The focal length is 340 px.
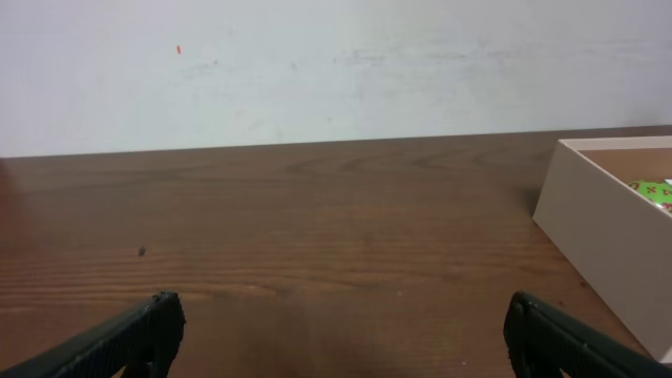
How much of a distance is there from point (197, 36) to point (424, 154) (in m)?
0.404

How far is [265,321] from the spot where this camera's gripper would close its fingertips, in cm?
22.5

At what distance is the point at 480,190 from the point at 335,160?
0.739 ft

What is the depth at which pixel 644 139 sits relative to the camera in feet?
1.178

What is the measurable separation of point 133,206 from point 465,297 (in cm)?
42.8

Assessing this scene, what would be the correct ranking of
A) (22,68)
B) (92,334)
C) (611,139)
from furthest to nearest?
1. (22,68)
2. (611,139)
3. (92,334)

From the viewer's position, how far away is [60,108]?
567mm

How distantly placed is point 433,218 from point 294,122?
30.9 centimetres

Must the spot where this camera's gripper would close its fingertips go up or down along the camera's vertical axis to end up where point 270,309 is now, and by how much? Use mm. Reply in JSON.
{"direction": "down", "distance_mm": 74}

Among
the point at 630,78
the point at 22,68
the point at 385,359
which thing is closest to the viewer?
the point at 385,359

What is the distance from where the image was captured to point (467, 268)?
343 mm

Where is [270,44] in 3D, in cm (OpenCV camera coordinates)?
(-10.9, -22.8, 53.4)

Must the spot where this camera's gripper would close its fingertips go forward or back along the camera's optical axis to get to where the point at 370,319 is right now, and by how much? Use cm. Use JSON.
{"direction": "forward", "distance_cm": 19.8}

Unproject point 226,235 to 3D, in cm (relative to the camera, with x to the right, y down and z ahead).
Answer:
(-13.3, 5.4, 39.9)

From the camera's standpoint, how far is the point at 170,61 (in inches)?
21.21

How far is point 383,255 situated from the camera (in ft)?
1.187

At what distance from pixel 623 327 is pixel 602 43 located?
0.495 meters

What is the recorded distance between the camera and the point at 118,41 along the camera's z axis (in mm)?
520

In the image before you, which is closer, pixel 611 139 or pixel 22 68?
pixel 611 139

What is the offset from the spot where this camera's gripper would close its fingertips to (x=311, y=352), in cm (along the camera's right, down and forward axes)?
(-2.2, 9.5, 17.4)

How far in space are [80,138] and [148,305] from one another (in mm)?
669

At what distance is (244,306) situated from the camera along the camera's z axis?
0.311 m

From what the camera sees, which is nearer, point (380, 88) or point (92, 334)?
point (92, 334)

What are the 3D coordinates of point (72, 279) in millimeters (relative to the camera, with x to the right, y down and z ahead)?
(-273, 92, 345)

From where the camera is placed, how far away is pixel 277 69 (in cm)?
55.4

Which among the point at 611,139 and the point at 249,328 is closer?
the point at 249,328

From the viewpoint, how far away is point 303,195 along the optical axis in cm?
46.6
